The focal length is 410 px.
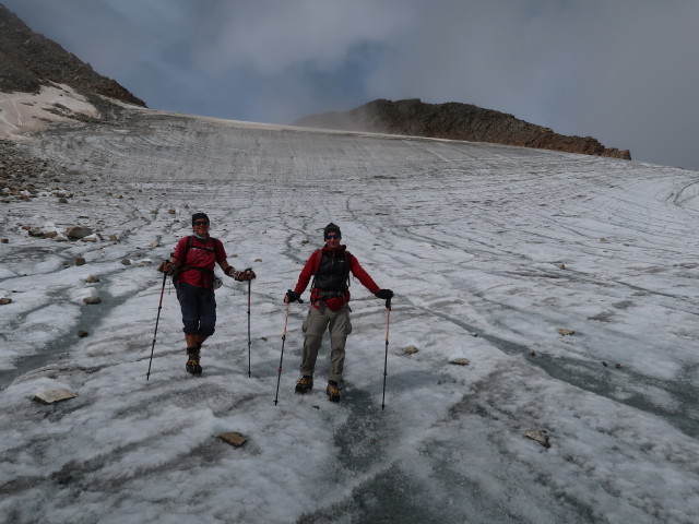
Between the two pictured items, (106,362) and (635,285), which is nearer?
(106,362)

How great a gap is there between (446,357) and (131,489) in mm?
3946

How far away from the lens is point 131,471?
314 cm

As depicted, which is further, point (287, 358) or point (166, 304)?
point (166, 304)

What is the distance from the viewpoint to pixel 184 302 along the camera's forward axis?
16.2 feet

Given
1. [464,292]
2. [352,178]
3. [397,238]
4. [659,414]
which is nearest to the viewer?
[659,414]

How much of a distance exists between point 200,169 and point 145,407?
2315 cm

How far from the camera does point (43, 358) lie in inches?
196

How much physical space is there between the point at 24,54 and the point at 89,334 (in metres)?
49.6

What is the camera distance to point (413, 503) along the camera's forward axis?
305cm

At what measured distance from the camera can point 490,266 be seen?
10.5 m

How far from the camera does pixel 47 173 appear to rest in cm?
1980

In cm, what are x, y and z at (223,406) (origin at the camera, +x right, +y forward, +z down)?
(-129, 418, 148)

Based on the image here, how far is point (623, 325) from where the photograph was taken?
21.0 ft

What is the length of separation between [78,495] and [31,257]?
27.9 feet

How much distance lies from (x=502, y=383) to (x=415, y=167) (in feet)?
80.9

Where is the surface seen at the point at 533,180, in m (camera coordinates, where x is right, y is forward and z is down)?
(11.25, 24.89, -4.98)

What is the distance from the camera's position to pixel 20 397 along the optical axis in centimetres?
398

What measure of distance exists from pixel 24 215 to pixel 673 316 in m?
17.4

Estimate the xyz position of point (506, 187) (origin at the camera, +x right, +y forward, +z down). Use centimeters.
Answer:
(902, 2344, -431)

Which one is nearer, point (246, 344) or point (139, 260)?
point (246, 344)

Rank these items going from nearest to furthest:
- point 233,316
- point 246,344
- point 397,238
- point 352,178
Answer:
point 246,344 → point 233,316 → point 397,238 → point 352,178

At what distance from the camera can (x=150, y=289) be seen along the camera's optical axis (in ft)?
26.4
